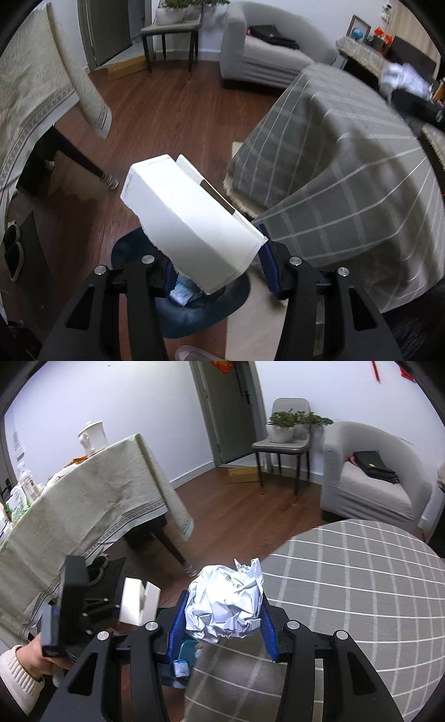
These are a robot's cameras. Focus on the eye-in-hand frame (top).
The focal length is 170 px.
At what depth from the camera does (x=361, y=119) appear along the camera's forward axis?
5.92 inches

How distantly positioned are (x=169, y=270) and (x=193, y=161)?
0.663 metres

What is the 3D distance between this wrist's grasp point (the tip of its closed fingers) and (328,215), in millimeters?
101

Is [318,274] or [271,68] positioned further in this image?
[271,68]

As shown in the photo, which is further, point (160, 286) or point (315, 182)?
point (315, 182)

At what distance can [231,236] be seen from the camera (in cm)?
7.9

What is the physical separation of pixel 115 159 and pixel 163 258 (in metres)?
0.778

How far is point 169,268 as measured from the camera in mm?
72

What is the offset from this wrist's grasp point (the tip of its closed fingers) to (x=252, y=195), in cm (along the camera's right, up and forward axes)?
(5.8, 1.4, 17.6)

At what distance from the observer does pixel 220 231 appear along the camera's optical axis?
0.078 m

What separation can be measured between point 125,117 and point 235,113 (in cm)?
63.4

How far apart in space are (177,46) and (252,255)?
68.67 inches

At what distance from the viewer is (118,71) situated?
3.391ft

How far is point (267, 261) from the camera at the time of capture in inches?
3.27

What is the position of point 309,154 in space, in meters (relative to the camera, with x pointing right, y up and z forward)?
(0.108, 0.035, 0.185)

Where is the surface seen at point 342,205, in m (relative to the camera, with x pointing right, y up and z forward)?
(0.106, -0.019, 0.121)

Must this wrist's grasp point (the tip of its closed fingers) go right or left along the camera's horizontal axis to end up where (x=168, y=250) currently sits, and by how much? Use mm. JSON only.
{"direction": "left", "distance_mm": 26}

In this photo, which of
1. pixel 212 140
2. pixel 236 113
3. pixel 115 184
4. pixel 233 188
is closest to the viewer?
pixel 233 188

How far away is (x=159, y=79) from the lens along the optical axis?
105.6 cm

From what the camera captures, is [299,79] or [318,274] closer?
[318,274]

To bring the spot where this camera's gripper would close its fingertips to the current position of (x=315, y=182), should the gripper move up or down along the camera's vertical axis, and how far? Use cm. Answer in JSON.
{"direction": "up", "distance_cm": 3.6}

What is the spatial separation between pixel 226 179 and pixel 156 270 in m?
0.361

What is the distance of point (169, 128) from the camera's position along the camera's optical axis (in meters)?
0.799

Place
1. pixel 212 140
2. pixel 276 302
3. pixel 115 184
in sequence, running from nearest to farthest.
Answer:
1. pixel 276 302
2. pixel 115 184
3. pixel 212 140

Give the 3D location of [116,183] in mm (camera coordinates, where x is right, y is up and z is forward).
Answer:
(-430, 3, 609)

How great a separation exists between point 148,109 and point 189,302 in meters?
0.976

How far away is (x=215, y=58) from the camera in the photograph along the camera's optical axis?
1265 mm
